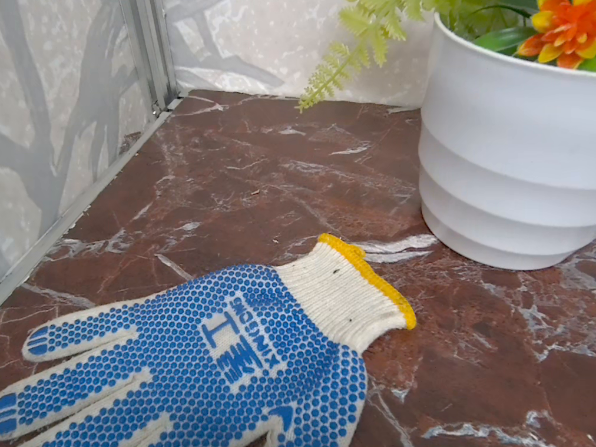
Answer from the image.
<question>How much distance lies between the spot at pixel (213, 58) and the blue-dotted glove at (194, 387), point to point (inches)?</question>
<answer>14.8 in.</answer>
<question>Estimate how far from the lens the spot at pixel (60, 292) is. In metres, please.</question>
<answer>0.231 m.</answer>
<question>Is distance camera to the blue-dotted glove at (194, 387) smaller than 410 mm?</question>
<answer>Yes.</answer>
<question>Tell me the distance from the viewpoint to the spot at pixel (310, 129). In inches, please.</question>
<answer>14.9 in.</answer>
